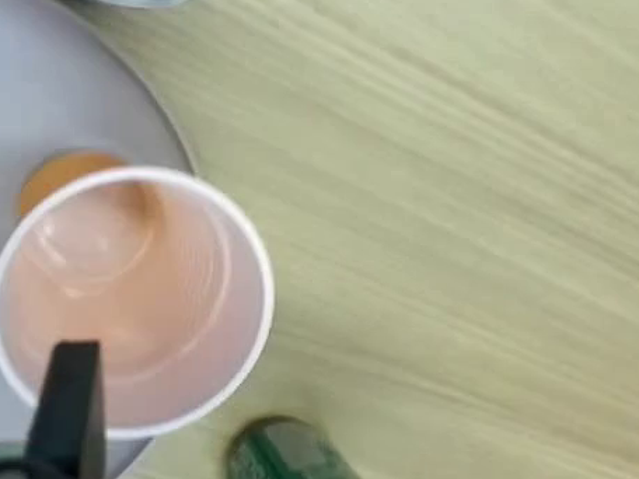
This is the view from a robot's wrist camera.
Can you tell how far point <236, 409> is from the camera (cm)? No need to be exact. 48 centimeters
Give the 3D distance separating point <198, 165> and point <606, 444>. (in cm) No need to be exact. 28 centimeters
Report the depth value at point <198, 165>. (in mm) 443 millimeters
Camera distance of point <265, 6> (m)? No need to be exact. 0.43 meters
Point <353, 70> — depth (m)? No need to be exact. 0.46 meters
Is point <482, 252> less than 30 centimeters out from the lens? no
